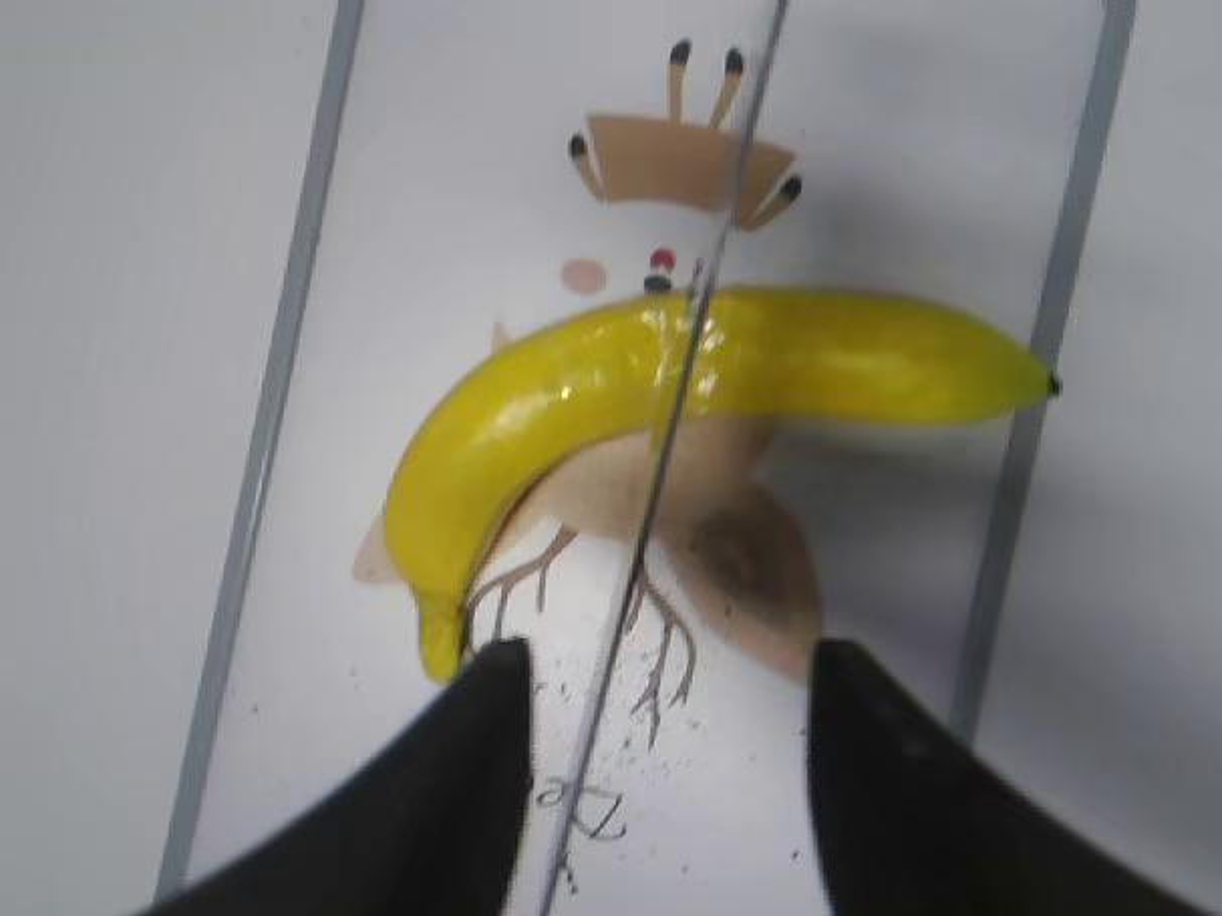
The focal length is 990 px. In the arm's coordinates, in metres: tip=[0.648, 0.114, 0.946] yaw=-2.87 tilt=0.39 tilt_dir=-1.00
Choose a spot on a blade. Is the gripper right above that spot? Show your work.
Blade: at (639, 530)
Going straight down, the gripper lands at: (730, 572)
Error right in the picture ≈ -0.027 m
Error up in the picture ≈ 0.012 m
Picture right, in the arm's axes = (cos(yaw), sin(yaw)) = (cos(-2.87), sin(-2.87)) = (-0.963, -0.268)
Picture up, in the arm's axes = (-sin(yaw), cos(yaw)) = (0.268, -0.963)
Move = error right · picture right + error up · picture up = -0.027 · (-0.963, -0.268) + 0.012 · (0.268, -0.963) = (0.029, -0.004) m
New position = tip + move = (0.648, 0.114) + (0.029, -0.004) = (0.677, 0.110) m
Length of the move = √(0.029² + (-0.004)²) = 0.029 m
Lined up (within 0.02 m)? 0.029 ≥ 0.02, so no
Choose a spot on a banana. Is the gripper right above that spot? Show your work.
Banana: at (848, 363)
Going straight down, the gripper lands at: (730, 572)
Error right in the picture ≈ 0.030 m
Error up in the picture ≈ 0.057 m
Picture right, in the arm's axes = (cos(yaw), sin(yaw)) = (cos(-2.87), sin(-2.87)) = (-0.963, -0.268)
Picture up, in the arm's axes = (-sin(yaw), cos(yaw)) = (0.268, -0.963)
Move = error right · picture right + error up · picture up = 0.030 · (-0.963, -0.268) + 0.057 · (0.268, -0.963) = (-0.014, -0.063) m
New position = tip + move = (0.648, 0.114) + (-0.014, -0.063) = (0.634, 0.051) m
Length of the move = √((-0.014)² + (-0.063)²) = 0.065 m
Lined up (within 0.02 m)? 0.065 ≥ 0.02, so no
